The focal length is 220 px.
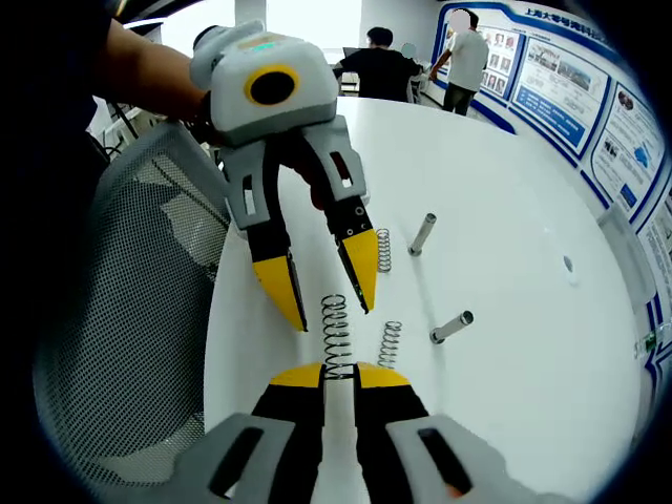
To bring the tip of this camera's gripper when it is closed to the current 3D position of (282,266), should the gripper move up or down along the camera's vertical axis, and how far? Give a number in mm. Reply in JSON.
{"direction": "up", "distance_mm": 58}

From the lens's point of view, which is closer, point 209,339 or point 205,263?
point 209,339

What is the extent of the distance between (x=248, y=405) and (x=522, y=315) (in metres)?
0.32

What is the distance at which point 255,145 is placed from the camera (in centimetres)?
12.3

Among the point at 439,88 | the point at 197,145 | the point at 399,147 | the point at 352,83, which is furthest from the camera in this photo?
the point at 352,83

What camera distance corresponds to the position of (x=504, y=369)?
0.562 ft

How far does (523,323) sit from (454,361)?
0.12 meters

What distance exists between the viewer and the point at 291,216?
10.73 inches

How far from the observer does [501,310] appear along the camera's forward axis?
21.1 centimetres

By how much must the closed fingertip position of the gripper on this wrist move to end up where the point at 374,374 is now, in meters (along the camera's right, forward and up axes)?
(0.012, -0.030, 0.007)

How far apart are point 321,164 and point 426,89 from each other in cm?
455.7

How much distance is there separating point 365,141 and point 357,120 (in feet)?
0.41

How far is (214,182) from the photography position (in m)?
0.26

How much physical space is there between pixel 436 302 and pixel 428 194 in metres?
0.18

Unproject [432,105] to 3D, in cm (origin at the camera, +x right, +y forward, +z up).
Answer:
(152.8, 280.9, 256.5)

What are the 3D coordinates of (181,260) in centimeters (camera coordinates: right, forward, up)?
(-18.2, 20.7, -0.2)

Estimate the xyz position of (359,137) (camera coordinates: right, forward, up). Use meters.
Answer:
(0.040, 0.410, 0.254)

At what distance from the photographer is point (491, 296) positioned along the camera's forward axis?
22.1cm

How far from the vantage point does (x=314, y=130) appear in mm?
126

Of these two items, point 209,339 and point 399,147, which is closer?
point 209,339

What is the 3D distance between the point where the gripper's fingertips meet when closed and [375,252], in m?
0.07

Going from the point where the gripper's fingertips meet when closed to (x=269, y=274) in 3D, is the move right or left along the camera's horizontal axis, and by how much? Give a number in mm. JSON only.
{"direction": "left", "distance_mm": 45}

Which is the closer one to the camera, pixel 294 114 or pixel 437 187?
pixel 294 114

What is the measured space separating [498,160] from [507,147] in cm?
20.6

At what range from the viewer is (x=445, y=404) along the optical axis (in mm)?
157

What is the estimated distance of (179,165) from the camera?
20.7cm

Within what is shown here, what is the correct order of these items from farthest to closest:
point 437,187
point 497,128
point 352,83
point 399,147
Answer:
point 352,83, point 497,128, point 399,147, point 437,187
